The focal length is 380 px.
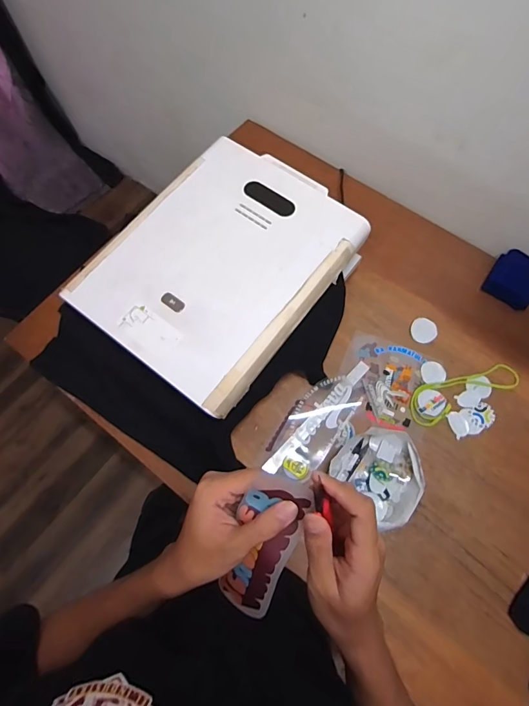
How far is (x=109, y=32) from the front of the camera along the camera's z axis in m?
1.69

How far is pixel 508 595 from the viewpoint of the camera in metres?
0.71

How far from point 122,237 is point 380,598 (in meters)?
0.85

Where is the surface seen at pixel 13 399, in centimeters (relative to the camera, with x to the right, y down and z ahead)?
(-104.5, 19.2, 159.1)

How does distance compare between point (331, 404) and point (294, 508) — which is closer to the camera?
point (294, 508)

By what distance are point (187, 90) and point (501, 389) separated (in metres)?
1.83

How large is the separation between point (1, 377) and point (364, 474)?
1.57m

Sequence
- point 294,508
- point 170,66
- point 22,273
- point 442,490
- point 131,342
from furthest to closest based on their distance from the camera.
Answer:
point 170,66 > point 22,273 > point 442,490 > point 131,342 > point 294,508

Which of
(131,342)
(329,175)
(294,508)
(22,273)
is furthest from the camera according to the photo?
(22,273)

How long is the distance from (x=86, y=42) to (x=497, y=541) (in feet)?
7.92

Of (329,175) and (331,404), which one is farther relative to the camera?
(329,175)

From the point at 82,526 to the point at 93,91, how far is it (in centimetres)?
199.1

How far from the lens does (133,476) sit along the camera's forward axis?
150.0cm

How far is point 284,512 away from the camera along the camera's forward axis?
299 mm

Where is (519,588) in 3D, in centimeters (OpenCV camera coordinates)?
(47.1, 43.6, 70.6)

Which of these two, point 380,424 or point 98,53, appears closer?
point 380,424

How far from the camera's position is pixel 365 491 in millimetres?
753

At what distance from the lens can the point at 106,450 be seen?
154.4cm

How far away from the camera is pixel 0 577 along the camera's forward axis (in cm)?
136.8

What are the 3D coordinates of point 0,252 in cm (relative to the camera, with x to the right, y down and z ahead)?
(-86.8, -33.0, 125.4)

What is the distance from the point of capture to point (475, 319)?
889 mm

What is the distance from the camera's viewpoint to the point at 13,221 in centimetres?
123.6

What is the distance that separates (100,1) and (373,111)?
1410 mm
